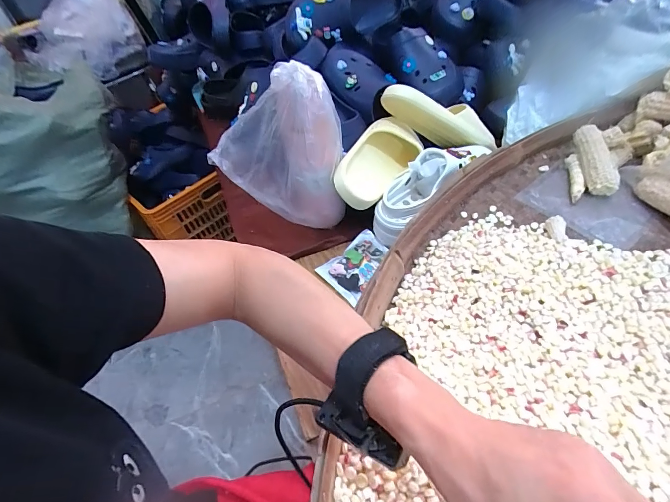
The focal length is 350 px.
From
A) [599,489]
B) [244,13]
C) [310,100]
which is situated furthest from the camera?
[244,13]

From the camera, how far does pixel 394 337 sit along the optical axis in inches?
9.17

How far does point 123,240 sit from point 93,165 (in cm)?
96.7

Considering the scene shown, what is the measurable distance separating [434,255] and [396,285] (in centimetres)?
8.0

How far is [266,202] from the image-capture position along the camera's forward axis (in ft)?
1.874

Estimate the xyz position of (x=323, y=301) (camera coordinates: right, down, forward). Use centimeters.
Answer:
(-0.8, 3.6, 25.6)

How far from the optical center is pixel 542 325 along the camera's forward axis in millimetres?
403

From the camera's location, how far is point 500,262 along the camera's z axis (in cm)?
45.7

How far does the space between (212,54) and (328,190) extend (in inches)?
26.09

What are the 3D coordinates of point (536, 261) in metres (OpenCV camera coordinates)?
(0.261, 0.013, 0.458)

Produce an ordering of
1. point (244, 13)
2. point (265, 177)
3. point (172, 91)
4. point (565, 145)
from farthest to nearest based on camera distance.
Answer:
point (172, 91) → point (244, 13) → point (565, 145) → point (265, 177)

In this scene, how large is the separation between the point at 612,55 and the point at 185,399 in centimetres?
130.6

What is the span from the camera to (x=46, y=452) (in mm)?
152

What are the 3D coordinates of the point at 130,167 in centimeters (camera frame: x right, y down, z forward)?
(-78.2, -31.7, 135.3)

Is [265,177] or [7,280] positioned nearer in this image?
[7,280]

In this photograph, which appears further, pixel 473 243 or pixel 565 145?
pixel 565 145

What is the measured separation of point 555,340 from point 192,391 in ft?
3.506

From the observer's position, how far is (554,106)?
0.600 metres

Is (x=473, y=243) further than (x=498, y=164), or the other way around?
(x=498, y=164)

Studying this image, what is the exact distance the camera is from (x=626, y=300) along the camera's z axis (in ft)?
1.352

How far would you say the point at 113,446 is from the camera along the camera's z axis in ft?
0.592

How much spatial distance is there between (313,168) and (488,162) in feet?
0.870

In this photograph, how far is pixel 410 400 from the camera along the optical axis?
0.656ft
